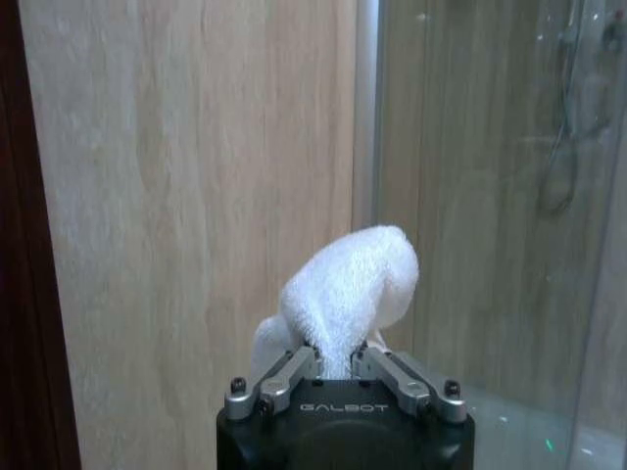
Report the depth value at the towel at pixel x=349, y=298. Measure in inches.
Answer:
around 6.9 in
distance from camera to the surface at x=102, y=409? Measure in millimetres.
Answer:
around 266 mm
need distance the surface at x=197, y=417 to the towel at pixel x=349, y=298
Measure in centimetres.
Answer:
around 26.2 cm
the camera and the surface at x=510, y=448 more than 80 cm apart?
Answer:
no
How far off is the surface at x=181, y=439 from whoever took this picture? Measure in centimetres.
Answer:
around 33.6 cm
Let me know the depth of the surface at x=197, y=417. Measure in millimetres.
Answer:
around 350 mm
